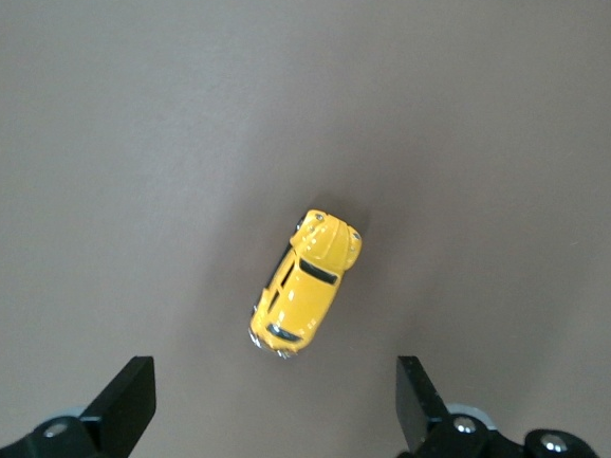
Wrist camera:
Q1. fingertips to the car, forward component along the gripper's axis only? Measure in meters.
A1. 0.114 metres in the pointing direction.

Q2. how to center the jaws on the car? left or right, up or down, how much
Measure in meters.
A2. Move the gripper 0.013 metres to the right and 0.000 metres up.

